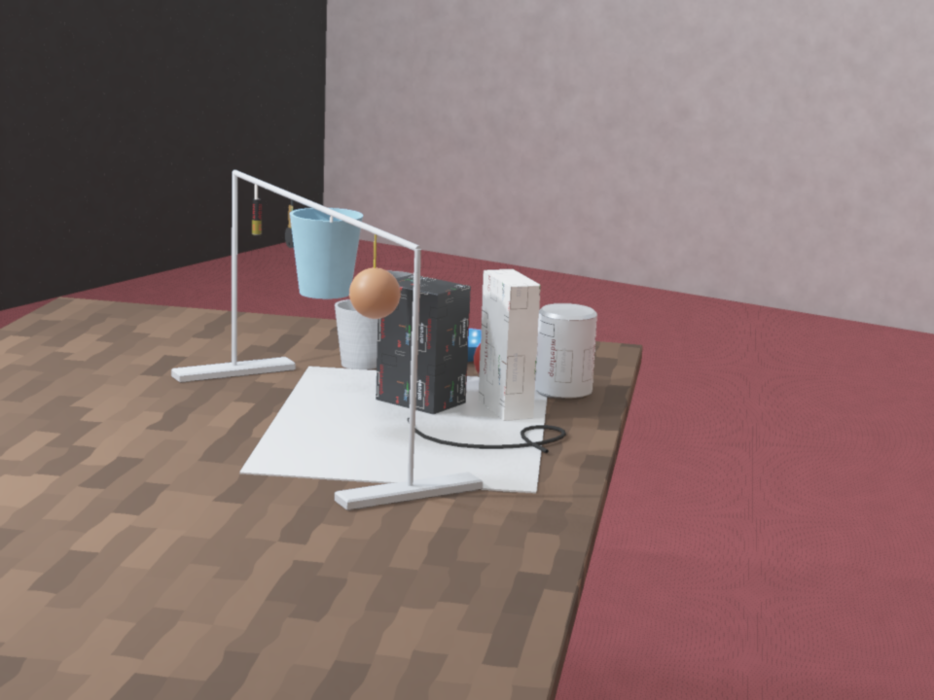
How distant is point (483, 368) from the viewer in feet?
6.613

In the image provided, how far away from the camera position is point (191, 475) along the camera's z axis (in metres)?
1.734

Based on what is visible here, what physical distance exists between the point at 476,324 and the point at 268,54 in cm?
149.1

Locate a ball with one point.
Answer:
[375, 293]

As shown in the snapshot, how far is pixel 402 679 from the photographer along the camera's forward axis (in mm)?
1295

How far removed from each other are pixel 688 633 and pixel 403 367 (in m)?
1.157

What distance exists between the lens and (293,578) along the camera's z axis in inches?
58.23

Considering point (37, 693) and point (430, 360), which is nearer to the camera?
point (37, 693)

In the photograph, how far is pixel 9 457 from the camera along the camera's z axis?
69.55 inches

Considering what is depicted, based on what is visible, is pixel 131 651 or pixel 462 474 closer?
pixel 131 651

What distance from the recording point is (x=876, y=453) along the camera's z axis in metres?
3.968

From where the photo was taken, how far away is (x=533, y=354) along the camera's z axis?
6.399 feet

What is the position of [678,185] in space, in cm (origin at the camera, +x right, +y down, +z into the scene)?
(72.3, -56.3, 553.3)

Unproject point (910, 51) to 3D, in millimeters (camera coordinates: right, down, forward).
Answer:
(1378, -930, 5036)

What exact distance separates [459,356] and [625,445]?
2.005 metres

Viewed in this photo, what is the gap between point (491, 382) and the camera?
6.528 feet

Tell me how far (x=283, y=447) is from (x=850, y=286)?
12.363 feet

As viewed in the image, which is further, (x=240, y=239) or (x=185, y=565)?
(x=240, y=239)
